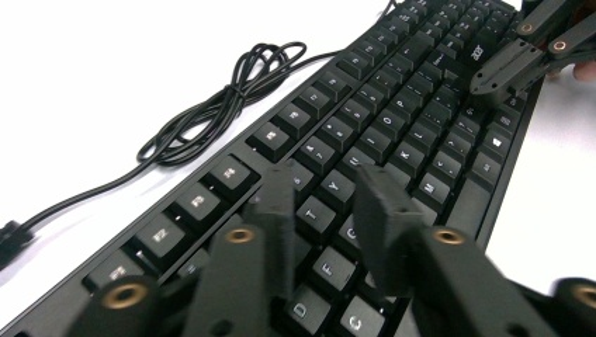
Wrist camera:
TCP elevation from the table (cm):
4.3
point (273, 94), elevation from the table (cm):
0.0
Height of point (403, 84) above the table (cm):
1.6
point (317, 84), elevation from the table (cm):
2.0
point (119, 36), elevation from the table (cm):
0.0
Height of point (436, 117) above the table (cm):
1.9
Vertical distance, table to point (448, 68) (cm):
1.9
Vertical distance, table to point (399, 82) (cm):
1.8
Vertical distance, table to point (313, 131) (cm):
1.8
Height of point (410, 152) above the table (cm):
1.9
